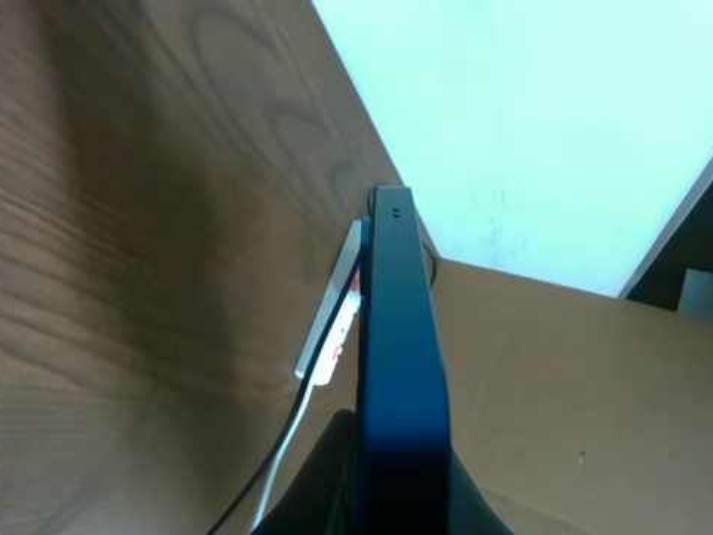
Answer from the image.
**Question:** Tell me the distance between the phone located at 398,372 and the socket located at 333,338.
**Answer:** approx. 50.9 cm

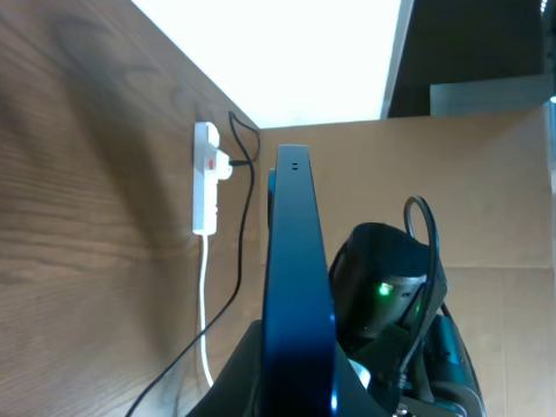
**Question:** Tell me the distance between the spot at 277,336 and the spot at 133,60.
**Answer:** approx. 52.9 cm

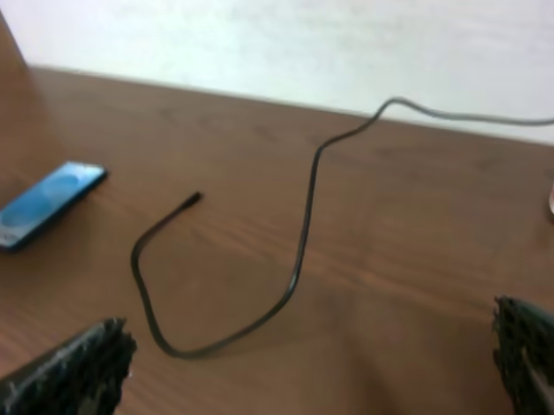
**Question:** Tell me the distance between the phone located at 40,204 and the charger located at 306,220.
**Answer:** approx. 32.9 cm

